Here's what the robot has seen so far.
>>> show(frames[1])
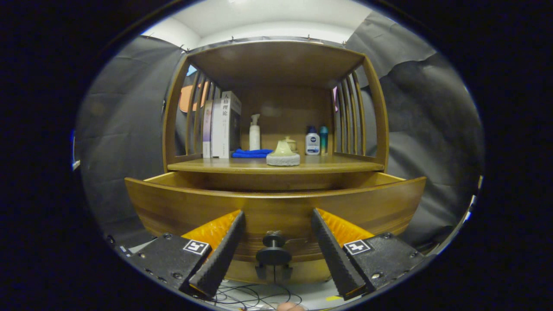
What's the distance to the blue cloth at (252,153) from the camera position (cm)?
45.8
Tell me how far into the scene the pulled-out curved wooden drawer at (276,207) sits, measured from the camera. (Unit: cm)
14.2
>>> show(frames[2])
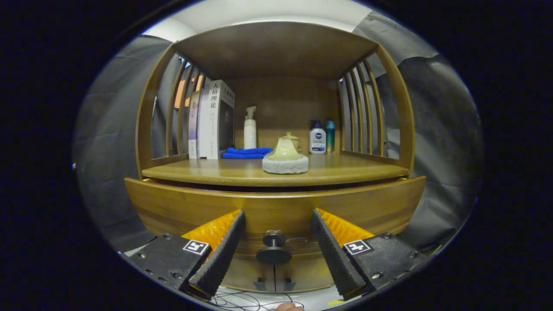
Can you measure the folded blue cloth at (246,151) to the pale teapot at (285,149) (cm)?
19.1
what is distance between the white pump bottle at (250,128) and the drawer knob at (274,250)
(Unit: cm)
43.4
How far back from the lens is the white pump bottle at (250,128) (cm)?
46.4
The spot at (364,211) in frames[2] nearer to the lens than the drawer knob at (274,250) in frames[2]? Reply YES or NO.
NO
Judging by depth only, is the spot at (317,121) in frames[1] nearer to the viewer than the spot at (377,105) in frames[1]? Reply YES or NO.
NO
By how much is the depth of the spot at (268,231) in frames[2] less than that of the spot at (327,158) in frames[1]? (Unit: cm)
29.8
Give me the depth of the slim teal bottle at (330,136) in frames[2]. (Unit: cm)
49.3
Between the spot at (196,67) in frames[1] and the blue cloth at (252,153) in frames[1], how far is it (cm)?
42.3
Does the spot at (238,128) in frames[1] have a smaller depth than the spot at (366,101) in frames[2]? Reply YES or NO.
NO
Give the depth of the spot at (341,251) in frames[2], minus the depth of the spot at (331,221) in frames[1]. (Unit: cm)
-5.2
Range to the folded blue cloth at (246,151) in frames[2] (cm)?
37.3
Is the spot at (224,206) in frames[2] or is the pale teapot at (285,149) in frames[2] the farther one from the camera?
pale teapot at (285,149) in frames[2]
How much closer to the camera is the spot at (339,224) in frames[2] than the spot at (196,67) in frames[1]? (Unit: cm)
20.4
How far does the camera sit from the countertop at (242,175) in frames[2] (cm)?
19.2
